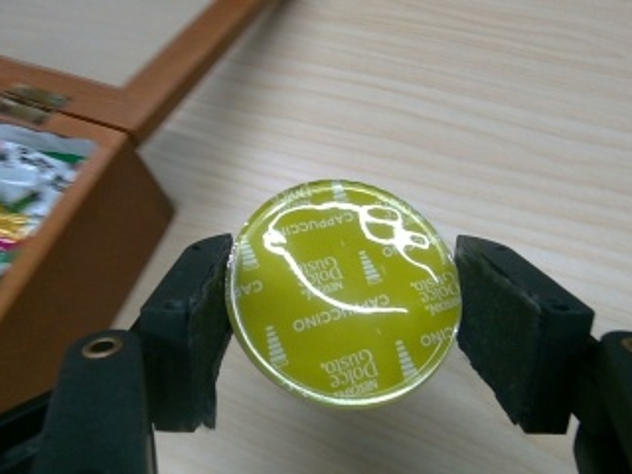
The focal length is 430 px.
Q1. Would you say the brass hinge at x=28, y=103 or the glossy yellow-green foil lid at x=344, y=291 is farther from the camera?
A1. the brass hinge

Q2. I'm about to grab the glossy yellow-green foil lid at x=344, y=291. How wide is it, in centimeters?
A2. roughly 4.6 cm

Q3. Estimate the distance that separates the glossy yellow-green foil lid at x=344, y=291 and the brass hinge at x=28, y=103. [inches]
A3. roughly 5.3 in

